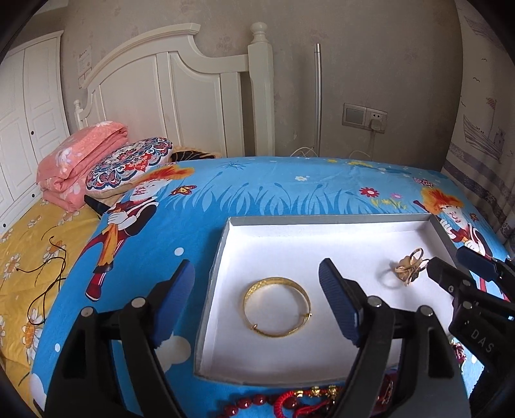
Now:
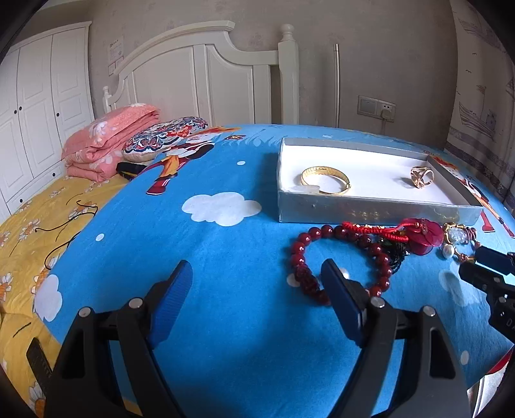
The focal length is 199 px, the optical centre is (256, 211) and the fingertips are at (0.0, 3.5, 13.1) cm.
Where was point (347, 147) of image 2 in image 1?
[316, 221]
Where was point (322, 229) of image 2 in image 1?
[252, 400]
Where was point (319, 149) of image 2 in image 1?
[278, 230]
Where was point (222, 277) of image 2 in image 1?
out of view
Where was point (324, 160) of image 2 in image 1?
[282, 252]
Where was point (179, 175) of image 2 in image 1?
[114, 267]
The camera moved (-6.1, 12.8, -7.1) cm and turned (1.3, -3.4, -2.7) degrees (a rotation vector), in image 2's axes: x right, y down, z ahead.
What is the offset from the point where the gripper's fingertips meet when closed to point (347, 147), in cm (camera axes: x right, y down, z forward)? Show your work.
Match in image 1: (316, 221)
Lens distortion: too large to triangulate
Depth: about 29.1 cm
Right of the camera: about 14.9 cm
Down from the camera: about -10.7 cm
From the fingertips = (right, down, depth) - fingertips = (14.9, -10.7, 29.1) - (0.0, 3.5, 13.1) = (14.9, -14.2, 16.0) cm
Would closing now pinch that exact spot? no
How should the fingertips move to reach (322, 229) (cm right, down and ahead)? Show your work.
Match in image 1: (252, 400)
Lens distortion: too large to triangulate
Depth: about 16.5 cm
Right of the camera: about 5.7 cm
Down from the camera: about 1.5 cm
From the fingertips = (right, down, depth) - fingertips = (5.7, 1.5, 16.5) - (0.0, 3.5, 13.1) = (5.7, -2.0, 3.4) cm
Would closing now pinch that exact spot? no
